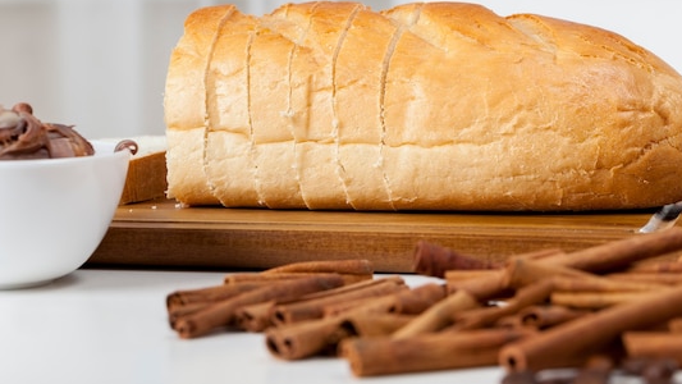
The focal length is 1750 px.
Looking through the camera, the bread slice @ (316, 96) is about 32.3 inches away.
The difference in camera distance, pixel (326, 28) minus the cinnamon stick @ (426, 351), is 10.8 inches.
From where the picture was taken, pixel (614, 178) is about 31.7 inches away.
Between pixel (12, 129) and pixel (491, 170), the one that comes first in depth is pixel (12, 129).
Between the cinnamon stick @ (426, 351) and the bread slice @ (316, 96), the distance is 10.5 inches.
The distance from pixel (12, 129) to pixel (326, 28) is 8.0 inches.
